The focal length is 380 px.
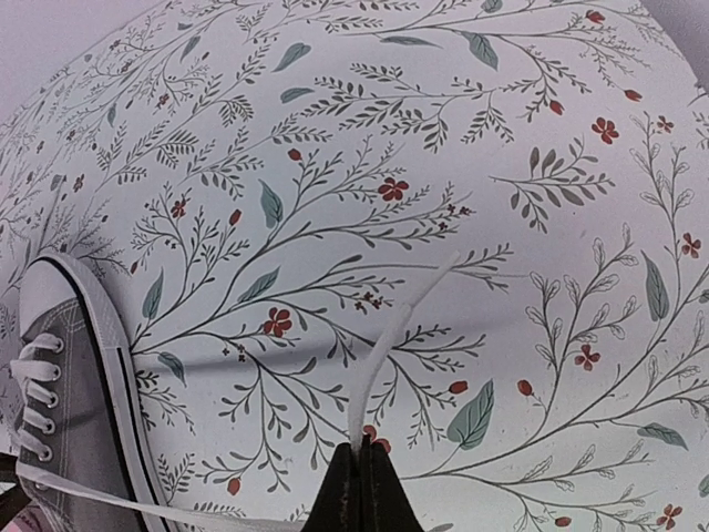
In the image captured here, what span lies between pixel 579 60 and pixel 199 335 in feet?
0.932

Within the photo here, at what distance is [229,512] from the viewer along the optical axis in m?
0.168

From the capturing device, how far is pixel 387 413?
0.539 ft

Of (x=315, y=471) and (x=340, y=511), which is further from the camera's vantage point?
(x=315, y=471)

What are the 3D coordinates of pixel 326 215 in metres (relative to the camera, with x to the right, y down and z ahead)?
(-0.016, -0.025, 0.198)

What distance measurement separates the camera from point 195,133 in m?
0.240

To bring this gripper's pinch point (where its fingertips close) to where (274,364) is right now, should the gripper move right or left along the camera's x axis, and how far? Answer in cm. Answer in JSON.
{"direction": "left", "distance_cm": 4.3}

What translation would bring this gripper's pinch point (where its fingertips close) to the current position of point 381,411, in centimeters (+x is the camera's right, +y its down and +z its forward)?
(1.0, 1.6, 7.2)

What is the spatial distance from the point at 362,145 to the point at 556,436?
0.585 ft

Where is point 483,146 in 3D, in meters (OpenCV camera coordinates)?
(0.067, -0.062, 0.186)

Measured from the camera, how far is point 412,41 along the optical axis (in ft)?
0.709

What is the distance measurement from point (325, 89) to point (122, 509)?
27.8 cm

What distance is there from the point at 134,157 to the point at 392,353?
0.241 m

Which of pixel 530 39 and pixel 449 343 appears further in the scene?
pixel 530 39

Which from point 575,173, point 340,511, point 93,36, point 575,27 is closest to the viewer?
point 340,511

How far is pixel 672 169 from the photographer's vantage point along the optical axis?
155 millimetres

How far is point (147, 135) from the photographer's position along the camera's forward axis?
0.838ft

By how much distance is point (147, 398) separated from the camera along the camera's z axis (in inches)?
7.76

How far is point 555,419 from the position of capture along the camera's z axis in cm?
14.5

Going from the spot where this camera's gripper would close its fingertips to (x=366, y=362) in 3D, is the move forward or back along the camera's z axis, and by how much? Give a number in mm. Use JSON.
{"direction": "forward", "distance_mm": 79}

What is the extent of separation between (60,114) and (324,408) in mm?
431

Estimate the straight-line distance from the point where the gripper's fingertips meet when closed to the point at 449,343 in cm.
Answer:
8.5

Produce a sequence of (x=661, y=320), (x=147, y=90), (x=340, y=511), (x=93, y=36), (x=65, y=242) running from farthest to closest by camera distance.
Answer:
(x=93, y=36), (x=147, y=90), (x=65, y=242), (x=661, y=320), (x=340, y=511)

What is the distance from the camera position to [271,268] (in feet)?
0.648

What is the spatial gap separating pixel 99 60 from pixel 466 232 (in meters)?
0.445

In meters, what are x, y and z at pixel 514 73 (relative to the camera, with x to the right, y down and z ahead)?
(0.095, -0.114, 0.193)

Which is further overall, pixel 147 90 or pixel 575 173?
pixel 147 90
